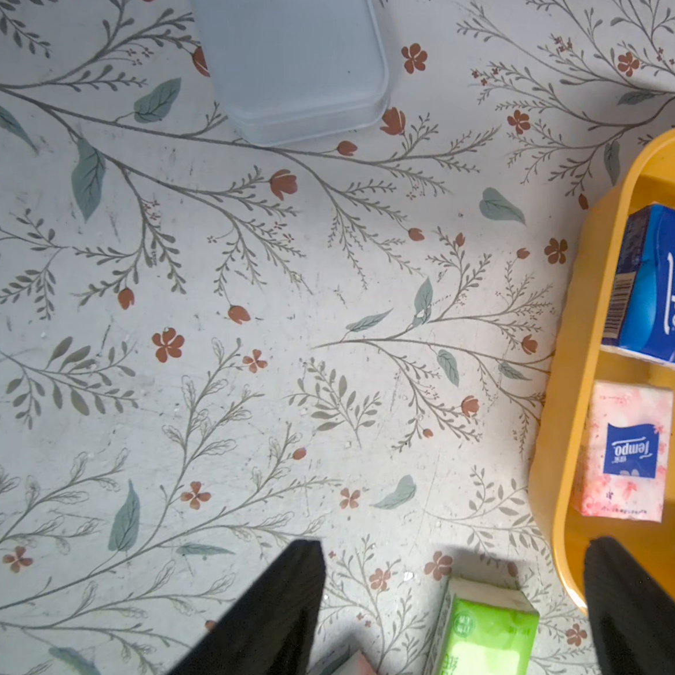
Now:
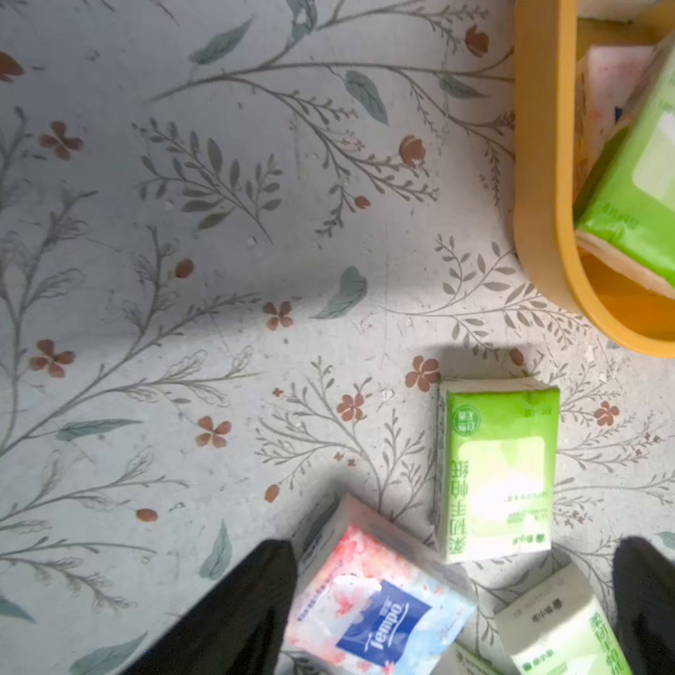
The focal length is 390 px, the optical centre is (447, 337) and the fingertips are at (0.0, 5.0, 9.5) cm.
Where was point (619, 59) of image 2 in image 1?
[614, 393]
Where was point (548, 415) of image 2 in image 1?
[526, 635]
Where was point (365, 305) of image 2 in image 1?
[411, 504]
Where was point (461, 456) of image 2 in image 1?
[453, 652]
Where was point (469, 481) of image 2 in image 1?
[455, 674]
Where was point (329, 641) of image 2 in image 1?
out of view
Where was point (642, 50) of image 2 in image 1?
[631, 390]
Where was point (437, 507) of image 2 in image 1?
out of view
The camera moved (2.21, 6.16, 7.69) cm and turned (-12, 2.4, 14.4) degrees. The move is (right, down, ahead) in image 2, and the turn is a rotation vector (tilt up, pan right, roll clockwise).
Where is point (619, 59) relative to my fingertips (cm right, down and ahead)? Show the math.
Same point in image 1: (614, 393)
Lens distortion: small, but non-square pixels can throw off triangulation
Estimated depth ≈ 15.3 cm
Right of the camera ≈ 6.8 cm
Down from the camera ≈ -10.2 cm
From the fingertips = (right, down, depth) - fingertips = (6.8, -10.2, 15.3) - (0.0, 5.0, 9.5) = (6.8, -15.2, 5.8) cm
Between the fingers? no
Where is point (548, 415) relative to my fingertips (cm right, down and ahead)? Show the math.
Same point in image 1: (526, 635)
Lens distortion: small, but non-square pixels can throw off triangulation
Estimated depth ≈ 17.1 cm
Right of the camera ≈ 4.4 cm
Down from the camera ≈ 3.2 cm
From the fingertips = (right, down, depth) - fingertips = (4.4, 3.2, 17.1) - (0.0, 5.0, 9.5) = (4.4, -1.8, 7.6) cm
Between the fingers? no
